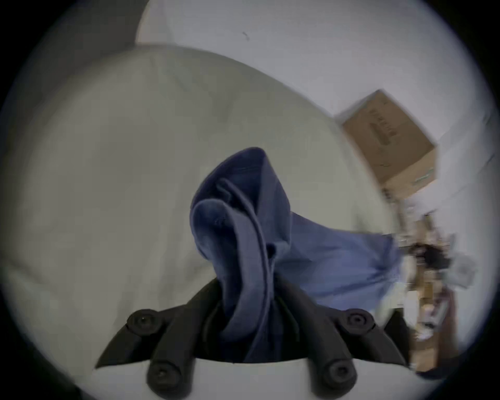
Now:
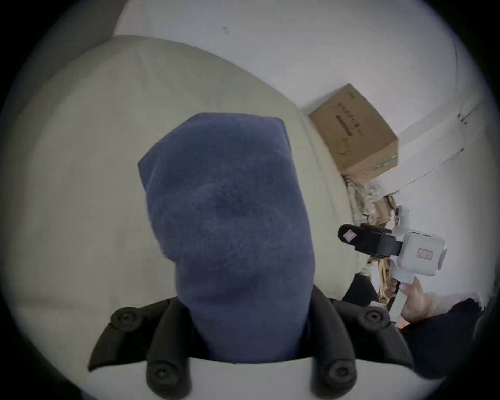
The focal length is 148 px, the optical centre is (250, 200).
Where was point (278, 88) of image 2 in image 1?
[307, 97]
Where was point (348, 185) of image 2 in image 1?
[389, 201]
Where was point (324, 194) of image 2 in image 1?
[359, 210]
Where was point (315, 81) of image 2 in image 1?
[344, 87]
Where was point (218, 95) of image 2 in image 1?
[232, 96]
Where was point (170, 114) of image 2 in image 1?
[170, 112]
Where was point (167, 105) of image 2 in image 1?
[170, 104]
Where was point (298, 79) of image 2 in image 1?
[327, 86]
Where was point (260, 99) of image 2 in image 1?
[283, 104]
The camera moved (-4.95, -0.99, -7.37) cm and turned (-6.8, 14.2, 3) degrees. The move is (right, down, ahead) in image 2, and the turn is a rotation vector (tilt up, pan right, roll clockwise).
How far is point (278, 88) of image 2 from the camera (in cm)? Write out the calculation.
In image 1: (307, 97)
Lens distortion: too large to triangulate
Estimated depth: about 83.2 cm
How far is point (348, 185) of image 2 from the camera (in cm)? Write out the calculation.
In image 1: (389, 201)
Lens distortion: too large to triangulate
Estimated depth: about 83.3 cm
